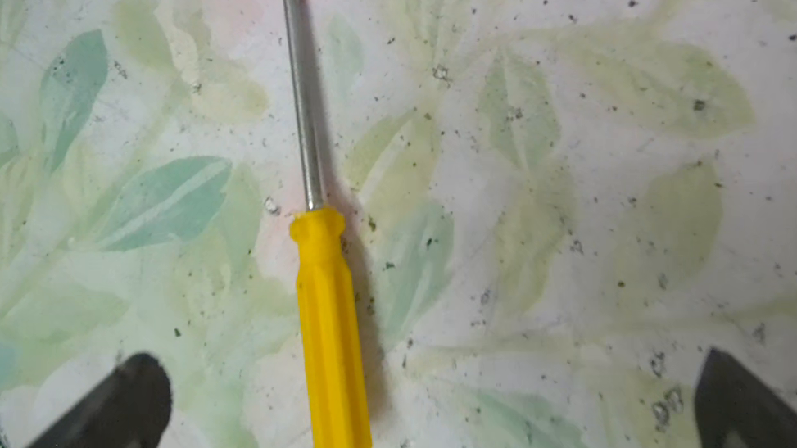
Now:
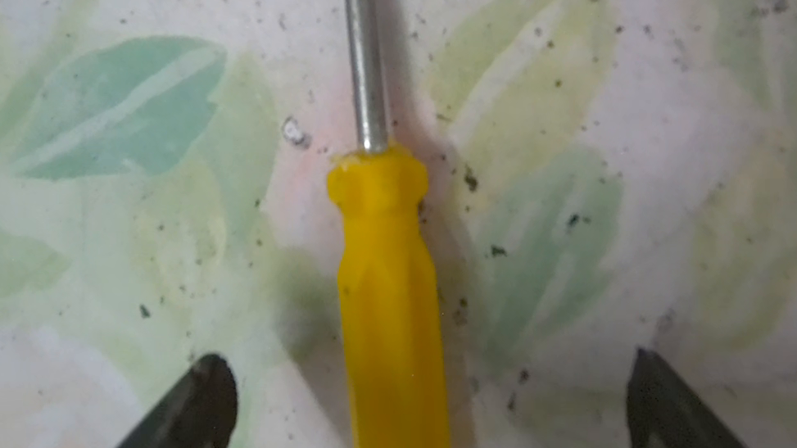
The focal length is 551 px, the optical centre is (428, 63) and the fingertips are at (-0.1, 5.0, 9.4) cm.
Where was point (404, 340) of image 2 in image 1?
[334, 314]
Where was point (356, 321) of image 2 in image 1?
[306, 311]
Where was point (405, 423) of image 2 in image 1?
[335, 375]
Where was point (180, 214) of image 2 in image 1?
[202, 264]
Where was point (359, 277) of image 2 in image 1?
[306, 281]
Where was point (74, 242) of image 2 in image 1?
[133, 290]
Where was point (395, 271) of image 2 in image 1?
[327, 276]
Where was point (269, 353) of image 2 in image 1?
[257, 350]
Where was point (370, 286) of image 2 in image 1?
[313, 287]
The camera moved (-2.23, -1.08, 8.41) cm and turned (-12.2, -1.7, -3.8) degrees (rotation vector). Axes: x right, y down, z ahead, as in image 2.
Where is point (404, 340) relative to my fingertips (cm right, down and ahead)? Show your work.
Same point in image 1: (334, 314)
Lens distortion: small
Without the rotation = (334, 314) rotated by (12.2, 1.7, 3.8) degrees = (345, 177)
Parallax in y = 177 − 340 = -163 px
Pixels from centre = 177 − 63 = 114 px
Depth = (focal length × move down − pixels from centre × move ahead) / parallax = (551 × (-1.08) − 114 × 8.41) / (-163) = (-595.08 − 958.74) / (-163) = -1553.82 / (-163) = 9.5 cm
Right of the camera ≈ -0.4 cm
Down from the camera ≈ 4.5 cm
Offset = (right, down, depth) − fingertips = (-0.4, 4.5, 9.5) − (-0.1, 5.0, 9.4) = (-0.3, -0.5, 0.1) cm
Between the fingers? yes
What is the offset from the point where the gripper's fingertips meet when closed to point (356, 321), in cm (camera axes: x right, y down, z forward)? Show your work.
Same point in image 1: (306, 311)
Lens distortion: small
Without the rotation = (306, 311) rotated by (12.2, 1.7, 3.8) degrees = (319, 172)
Parallax in y = 172 − 321 = -149 px
Pixels from centre = 172 − 63 = 109 px
Depth = (focal length × move down − pixels from centre × move ahead) / parallax = (551 × (-1.08) − 109 × 8.41) / (-149) = (-595.08 − 916.69) / (-149) = -1511.77 / (-149) = 10.1 cm
Right of the camera ≈ -1.3 cm
Down from the camera ≈ 4.4 cm
Offset = (right, down, depth) − fingertips = (-1.3, 4.4, 10.1) − (-0.1, 5.0, 9.4) = (-1.2, -0.6, 0.7) cm
Between the fingers? maybe
